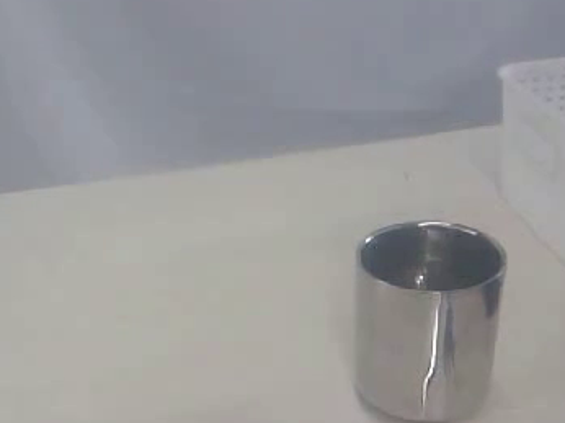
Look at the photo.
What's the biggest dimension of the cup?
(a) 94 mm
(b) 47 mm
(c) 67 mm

a

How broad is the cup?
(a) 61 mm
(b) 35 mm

a

